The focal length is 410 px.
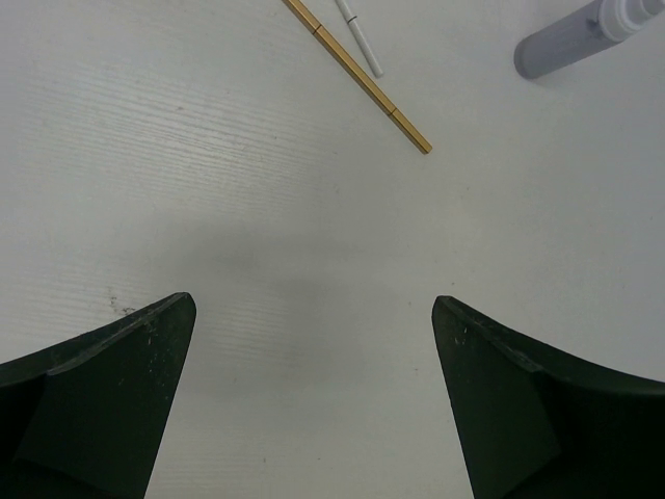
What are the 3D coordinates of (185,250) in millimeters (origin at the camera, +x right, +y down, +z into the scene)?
(-90, -4, 256)

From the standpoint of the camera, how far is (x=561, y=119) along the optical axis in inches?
12.88

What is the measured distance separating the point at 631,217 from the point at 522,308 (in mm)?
137

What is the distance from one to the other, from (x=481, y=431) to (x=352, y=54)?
9.78 inches

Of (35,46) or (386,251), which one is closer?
(35,46)

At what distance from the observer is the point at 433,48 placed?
0.945ft

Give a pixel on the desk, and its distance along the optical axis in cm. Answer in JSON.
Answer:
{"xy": [208, 188], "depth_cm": 25.6}

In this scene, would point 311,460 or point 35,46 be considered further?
point 311,460

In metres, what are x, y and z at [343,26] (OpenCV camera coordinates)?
(0.010, -0.153, 0.268)

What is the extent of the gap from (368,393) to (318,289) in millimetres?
91

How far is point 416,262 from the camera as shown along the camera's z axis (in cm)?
30.4

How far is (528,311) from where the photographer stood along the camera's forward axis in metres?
0.341

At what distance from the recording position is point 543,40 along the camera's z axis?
0.920 ft

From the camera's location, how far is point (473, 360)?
0.109 meters

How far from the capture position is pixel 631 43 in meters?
0.338

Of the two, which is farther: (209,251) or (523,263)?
(523,263)

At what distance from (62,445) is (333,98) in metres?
0.247

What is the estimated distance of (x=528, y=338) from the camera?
3.94 inches
